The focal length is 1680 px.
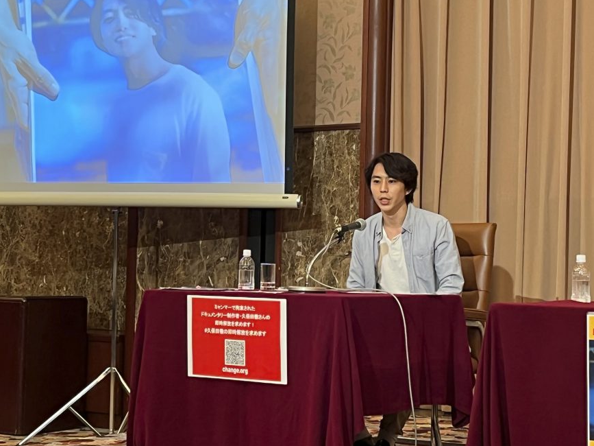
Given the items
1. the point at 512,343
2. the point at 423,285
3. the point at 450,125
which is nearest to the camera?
the point at 512,343

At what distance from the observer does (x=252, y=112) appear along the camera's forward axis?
8.41 m

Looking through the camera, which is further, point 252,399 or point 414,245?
point 414,245

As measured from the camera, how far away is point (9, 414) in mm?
7950

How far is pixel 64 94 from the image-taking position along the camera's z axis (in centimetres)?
903

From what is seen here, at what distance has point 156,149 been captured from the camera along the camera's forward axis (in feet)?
28.3

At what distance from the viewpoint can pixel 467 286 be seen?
24.2ft

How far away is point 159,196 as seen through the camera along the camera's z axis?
8451 millimetres

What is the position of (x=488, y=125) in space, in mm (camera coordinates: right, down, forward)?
(944, -477, 8273)

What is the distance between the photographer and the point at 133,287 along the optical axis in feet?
30.6

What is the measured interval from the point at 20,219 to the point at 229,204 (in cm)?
212

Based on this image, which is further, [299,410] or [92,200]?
[92,200]

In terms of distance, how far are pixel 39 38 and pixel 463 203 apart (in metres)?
2.54

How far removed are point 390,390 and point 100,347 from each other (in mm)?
3839

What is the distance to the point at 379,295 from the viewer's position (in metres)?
5.28

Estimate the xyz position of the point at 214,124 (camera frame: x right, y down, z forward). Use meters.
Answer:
(-0.42, -0.50, 8.51)

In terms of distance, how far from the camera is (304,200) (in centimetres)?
900

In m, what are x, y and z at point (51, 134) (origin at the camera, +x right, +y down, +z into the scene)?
(-1.32, -0.48, 9.03)

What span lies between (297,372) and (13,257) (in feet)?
17.2

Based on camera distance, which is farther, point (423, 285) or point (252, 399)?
point (423, 285)

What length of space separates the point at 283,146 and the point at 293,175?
0.40 meters

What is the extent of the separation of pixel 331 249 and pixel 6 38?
2.17 metres

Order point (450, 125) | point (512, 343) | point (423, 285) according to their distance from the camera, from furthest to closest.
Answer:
1. point (450, 125)
2. point (423, 285)
3. point (512, 343)
